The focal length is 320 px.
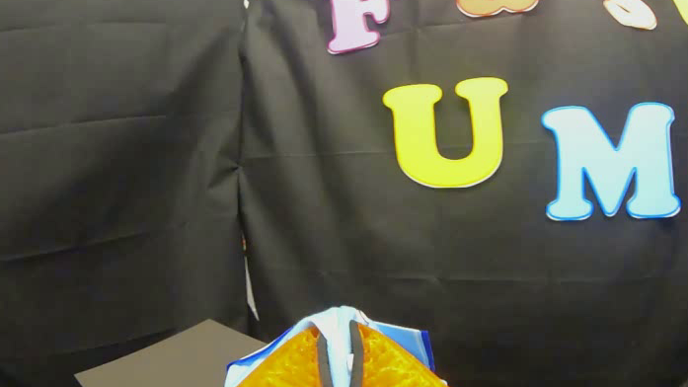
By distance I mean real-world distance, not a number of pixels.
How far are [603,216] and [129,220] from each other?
1.191m

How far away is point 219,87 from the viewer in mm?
939

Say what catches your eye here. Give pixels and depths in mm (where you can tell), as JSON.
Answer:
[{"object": "black cloth wall", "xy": [103, 153], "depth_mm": 679}, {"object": "blue-and-white garment", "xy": [341, 320]}]

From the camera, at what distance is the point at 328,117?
2.947 ft

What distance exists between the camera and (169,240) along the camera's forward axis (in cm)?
82.4

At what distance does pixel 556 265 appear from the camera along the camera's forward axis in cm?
63.0

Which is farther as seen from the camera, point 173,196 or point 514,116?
point 173,196

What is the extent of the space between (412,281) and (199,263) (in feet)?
2.026

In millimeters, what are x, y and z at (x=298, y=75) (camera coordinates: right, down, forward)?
(-142, -421, 939)

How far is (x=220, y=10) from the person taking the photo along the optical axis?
3.054ft

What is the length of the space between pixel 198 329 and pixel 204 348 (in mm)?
73

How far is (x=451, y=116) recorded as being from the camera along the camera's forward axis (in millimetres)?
761

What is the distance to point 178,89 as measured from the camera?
84.0cm

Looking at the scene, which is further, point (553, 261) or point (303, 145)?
point (303, 145)

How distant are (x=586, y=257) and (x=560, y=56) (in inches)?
21.69

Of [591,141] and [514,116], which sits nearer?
[591,141]

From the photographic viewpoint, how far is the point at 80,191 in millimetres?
632

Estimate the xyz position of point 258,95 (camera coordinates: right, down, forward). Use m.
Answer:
(-0.276, -0.361, 0.968)
